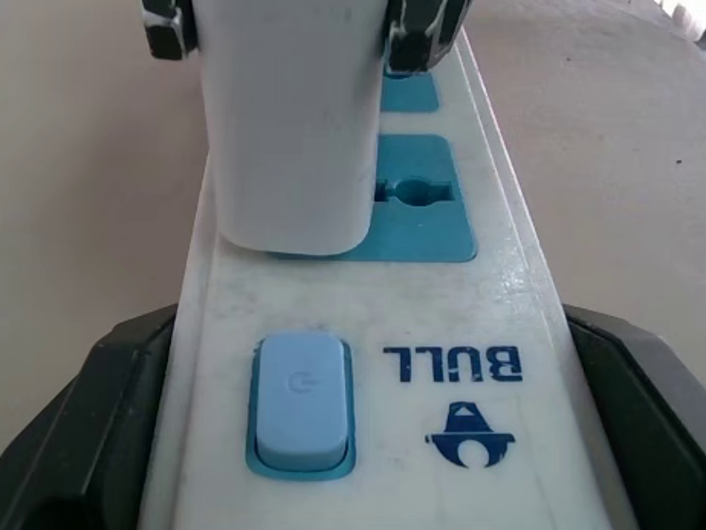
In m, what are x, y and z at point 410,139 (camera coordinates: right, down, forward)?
(0.011, -0.025, 0.121)

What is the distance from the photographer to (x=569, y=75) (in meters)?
0.212

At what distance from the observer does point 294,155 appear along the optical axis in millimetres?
81

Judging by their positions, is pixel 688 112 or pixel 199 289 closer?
pixel 199 289

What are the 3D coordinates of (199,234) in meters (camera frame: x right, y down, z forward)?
(-0.026, -0.005, 0.102)

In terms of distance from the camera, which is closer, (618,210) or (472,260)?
(472,260)

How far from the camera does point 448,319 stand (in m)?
0.091

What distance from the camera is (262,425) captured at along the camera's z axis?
7.2cm

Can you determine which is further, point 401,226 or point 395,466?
point 401,226

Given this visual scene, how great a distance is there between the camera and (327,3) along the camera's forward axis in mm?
65

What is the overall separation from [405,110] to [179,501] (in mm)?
92

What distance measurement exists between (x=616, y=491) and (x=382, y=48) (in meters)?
0.059

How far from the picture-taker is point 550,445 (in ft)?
0.252

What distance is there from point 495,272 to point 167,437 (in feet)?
0.184

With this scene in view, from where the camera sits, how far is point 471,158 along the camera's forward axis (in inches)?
4.73

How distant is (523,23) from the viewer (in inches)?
9.30

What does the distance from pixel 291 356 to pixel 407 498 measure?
0.076ft

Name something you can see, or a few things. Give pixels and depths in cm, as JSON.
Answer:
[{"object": "white charger", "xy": [288, 78], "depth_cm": 7.1}, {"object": "blue switch", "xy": [304, 403], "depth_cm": 7.5}, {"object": "blue socket panel", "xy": [427, 206], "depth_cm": 10.8}]
